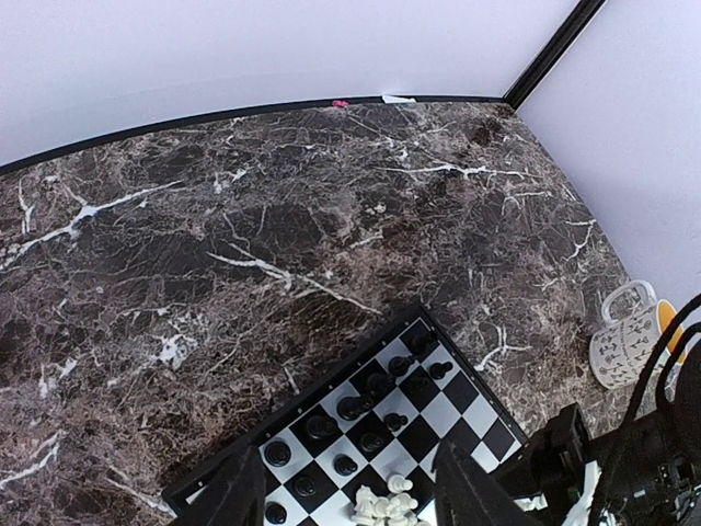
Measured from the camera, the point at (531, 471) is 6.8 inches away.
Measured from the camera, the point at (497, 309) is 16.0 inches away.
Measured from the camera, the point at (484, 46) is 21.5 inches away.
